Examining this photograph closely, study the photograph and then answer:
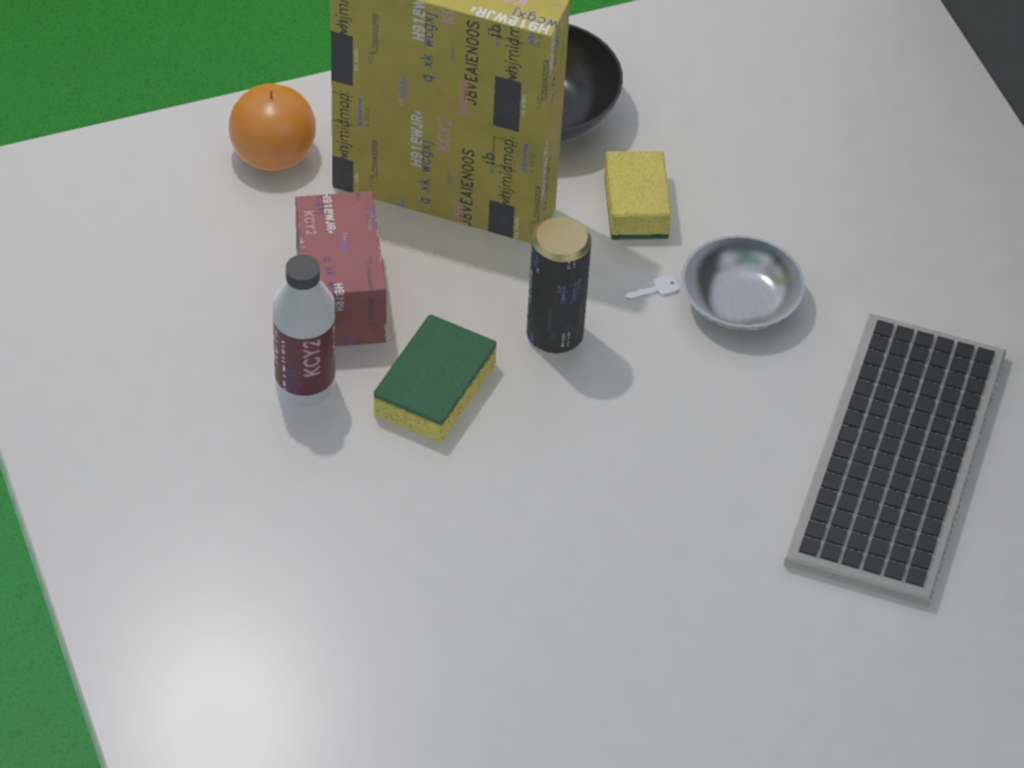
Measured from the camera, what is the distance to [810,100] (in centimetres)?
304.9

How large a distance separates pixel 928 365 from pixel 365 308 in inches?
20.24

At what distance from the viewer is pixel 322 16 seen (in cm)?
447.1

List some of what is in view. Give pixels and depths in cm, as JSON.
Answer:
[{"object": "sponge", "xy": [435, 378], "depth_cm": 275.9}, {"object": "box", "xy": [346, 261], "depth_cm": 278.8}]

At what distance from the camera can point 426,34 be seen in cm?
275.3

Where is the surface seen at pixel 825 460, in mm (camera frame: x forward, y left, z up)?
(2738, -278, -68)

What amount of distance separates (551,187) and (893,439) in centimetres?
40.7

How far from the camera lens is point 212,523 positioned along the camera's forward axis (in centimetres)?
268.5

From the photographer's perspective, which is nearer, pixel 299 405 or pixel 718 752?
pixel 718 752

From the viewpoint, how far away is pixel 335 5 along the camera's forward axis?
2765mm

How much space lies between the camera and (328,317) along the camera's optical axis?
8.854ft

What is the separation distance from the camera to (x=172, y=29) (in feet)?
14.57

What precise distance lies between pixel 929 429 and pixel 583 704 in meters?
0.43

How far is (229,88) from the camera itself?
172.01 inches

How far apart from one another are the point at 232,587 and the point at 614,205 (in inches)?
21.39

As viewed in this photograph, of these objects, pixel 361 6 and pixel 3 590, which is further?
pixel 3 590

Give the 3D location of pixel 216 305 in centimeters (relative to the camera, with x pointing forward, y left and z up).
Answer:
(284.7, 27.2, 7.2)
